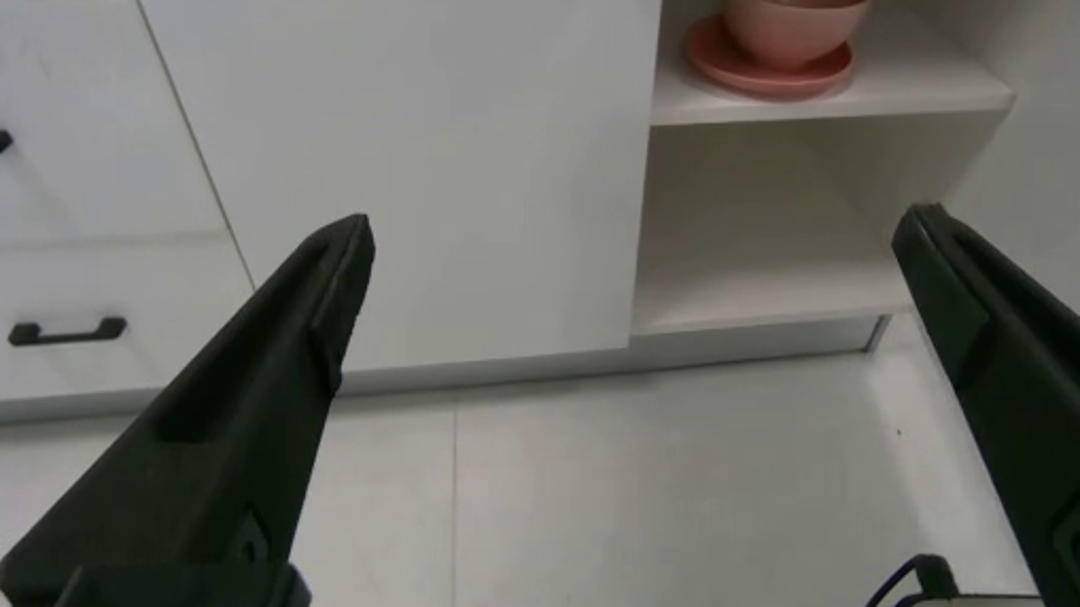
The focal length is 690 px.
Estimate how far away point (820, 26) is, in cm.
65.0
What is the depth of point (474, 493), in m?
0.791
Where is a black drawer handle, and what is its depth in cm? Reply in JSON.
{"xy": [24, 338], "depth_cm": 68.1}
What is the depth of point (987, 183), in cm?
73.2
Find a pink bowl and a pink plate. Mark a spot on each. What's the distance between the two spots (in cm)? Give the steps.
Pink bowl: pixel (784, 30), depth ≈ 65.6 cm
Pink plate: pixel (716, 56), depth ≈ 69.5 cm
Gap in the image plane ≈ 5.9 cm
Depth gap = 69.5 - 65.6 = 3.9 cm
Distance = sqrt(gap in the image plane^2 + depth gap^2) = sqrt(5.9^2 + 3.9^2) = 7.1 cm
